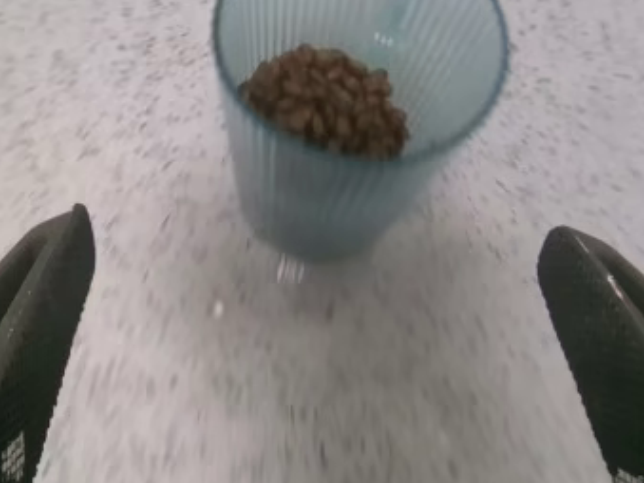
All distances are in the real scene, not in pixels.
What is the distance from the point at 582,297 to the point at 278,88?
0.14 meters

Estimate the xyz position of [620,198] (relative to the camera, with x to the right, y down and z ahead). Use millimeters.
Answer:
(134, -19, 294)

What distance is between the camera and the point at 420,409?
250mm

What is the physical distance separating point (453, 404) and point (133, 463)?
0.422 ft

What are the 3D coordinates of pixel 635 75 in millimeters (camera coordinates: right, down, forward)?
(152, -81, 318)

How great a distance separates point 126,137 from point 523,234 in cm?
18.2

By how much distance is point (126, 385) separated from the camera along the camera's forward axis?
237mm

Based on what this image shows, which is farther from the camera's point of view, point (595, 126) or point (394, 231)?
point (595, 126)

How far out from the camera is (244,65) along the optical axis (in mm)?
211

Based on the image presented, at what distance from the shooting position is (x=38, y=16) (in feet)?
0.95

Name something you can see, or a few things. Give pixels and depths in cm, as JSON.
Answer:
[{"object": "cup", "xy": [359, 166], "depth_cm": 16.6}]

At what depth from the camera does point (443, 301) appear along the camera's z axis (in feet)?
0.87

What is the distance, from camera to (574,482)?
24.8cm

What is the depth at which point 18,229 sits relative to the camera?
25.3cm

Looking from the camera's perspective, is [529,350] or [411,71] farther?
[529,350]

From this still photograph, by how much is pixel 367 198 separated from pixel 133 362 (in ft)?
0.39

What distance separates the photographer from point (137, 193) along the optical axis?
26.5cm

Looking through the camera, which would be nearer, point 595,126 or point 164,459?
point 164,459
